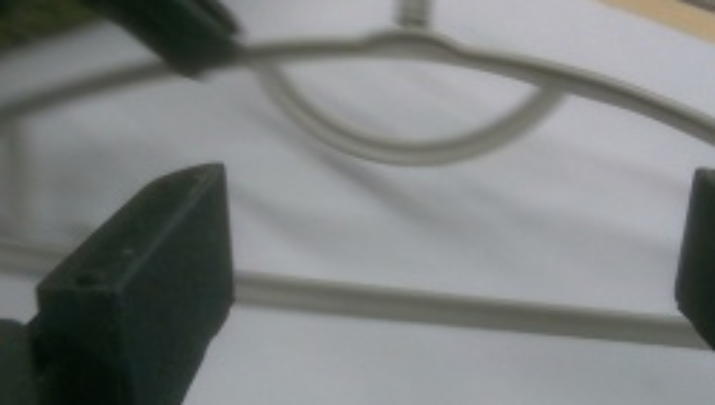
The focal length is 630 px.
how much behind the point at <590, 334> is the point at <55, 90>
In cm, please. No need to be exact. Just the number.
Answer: 11
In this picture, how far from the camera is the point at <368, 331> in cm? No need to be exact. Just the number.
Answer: 23
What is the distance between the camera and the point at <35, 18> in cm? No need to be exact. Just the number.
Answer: 36
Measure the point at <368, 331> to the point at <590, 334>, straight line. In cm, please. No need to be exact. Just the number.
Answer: 8
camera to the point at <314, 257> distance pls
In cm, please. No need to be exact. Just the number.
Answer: 25
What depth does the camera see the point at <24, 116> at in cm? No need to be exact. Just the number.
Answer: 32
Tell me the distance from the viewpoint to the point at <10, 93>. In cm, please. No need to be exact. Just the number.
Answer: 34
